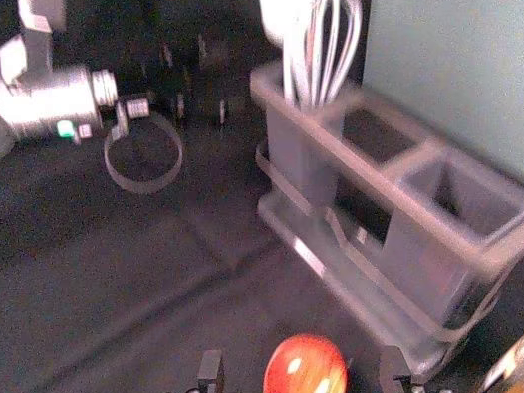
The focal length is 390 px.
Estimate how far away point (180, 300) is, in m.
0.377
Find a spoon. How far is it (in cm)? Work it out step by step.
Location: (304, 390)
Endpoints: (263, 388), (348, 388)
Size in the image = 348 - 263 = 85 px
True size ≈ 6.3 cm
Depth = focal length * true size / size in the image = 390 * 6.3 / 85 = 28.9 cm
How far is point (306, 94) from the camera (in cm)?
30.9
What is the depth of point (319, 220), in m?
0.417
